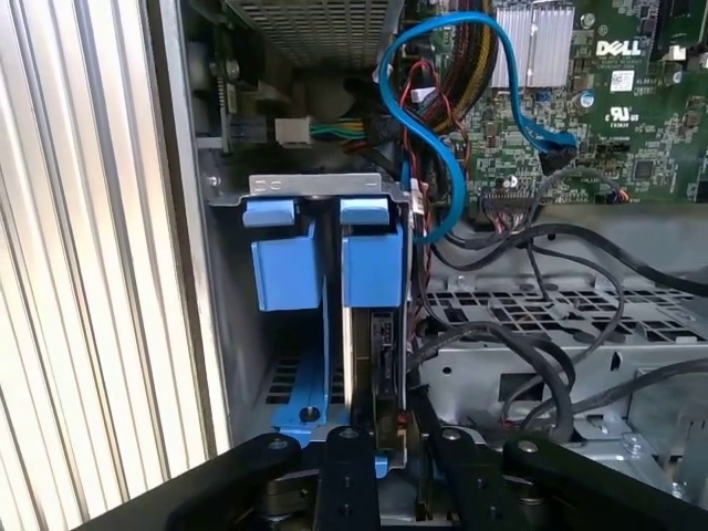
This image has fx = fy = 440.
[request] Need depth of the spot at [166, 300] from the camera. Answer in a sentence.
[reply] It's roughly 0.144 m from the lens.
[request] Find the depth of the spot at [601, 367]. Tell me briefly.
[reply] 0.230 m.
[request] Need the closer of the spot at [612, 73] and the spot at [259, 56] to the camera. Answer in a sentence.
[reply] It's the spot at [259, 56].
[request] Say the depth of the spot at [464, 158]. Tell me briefly.
[reply] Estimated at 0.272 m.
